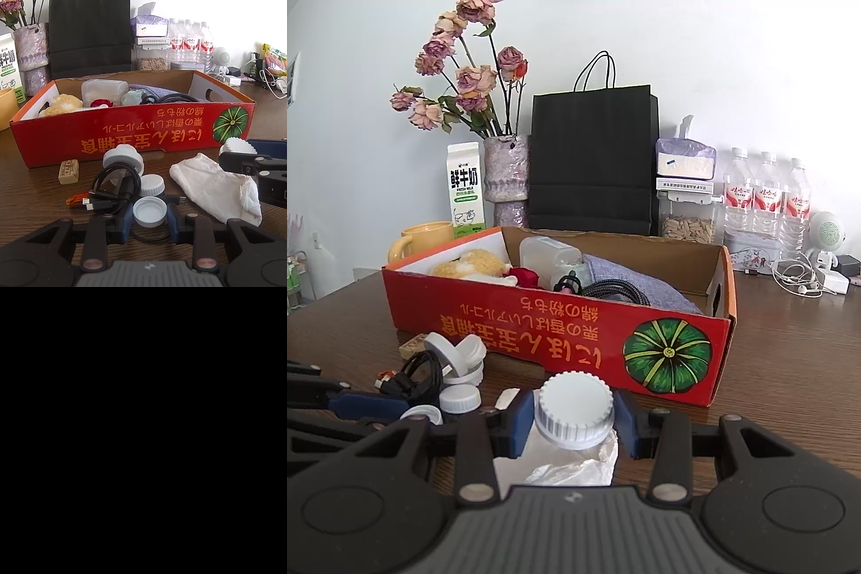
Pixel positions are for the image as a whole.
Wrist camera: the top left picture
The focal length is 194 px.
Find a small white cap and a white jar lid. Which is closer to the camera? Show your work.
Small white cap: at (150, 211), depth ~ 14.5 cm
White jar lid: at (123, 158), depth ~ 17.9 cm
Comparison: 14.5 < 17.9
Closer to the camera: small white cap
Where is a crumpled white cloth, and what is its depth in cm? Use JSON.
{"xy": [214, 186], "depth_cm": 19.3}
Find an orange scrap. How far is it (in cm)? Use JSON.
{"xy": [75, 202], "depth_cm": 17.5}
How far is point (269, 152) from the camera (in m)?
0.171
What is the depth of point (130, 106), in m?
0.206
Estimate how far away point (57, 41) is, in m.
0.455
